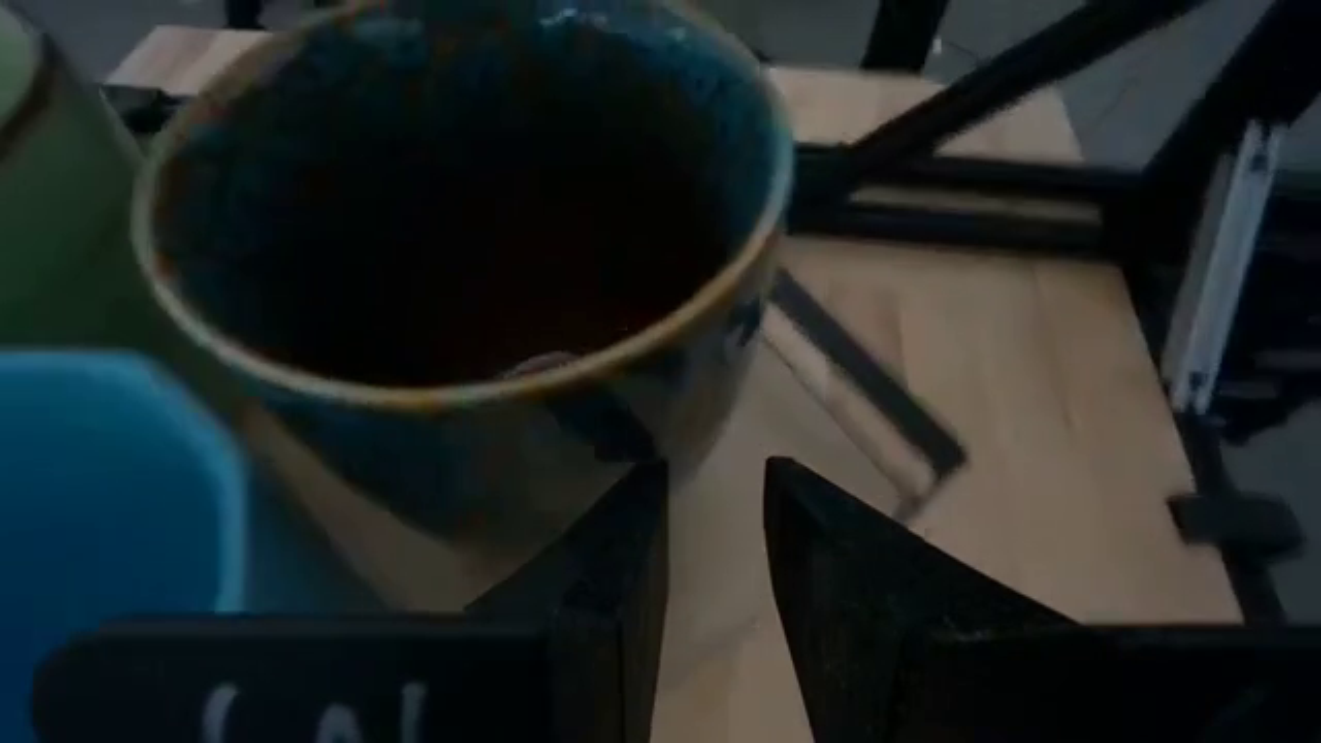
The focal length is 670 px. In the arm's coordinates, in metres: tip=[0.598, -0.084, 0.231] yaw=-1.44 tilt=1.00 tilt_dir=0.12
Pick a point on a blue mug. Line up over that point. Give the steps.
Blue mug: at (149, 527)
Going straight down, the gripper lands at: (680, 739)
Error right in the picture ~ -0.112 m
Error up in the picture ~ 0.005 m
Picture right, in the arm's axes = (cos(yaw), sin(yaw)) = (cos(-1.44), sin(-1.44)) = (0.130, -0.991)
Picture up, in the arm's axes = (-sin(yaw), cos(yaw)) = (0.991, 0.130)
Move = error right * picture right + error up * picture up = -0.112 * (0.130, -0.991) + 0.005 * (0.991, 0.130) = (-0.010, 0.112) m
Target = tip + move = (0.598, -0.084) + (-0.010, 0.112) = (0.588, 0.028) m
Length of the move = sqrt((-0.010)**2 + 0.112**2) = 0.112 m
Lined up before moving (within 0.02 m)? 0.112 >= 0.02, so no
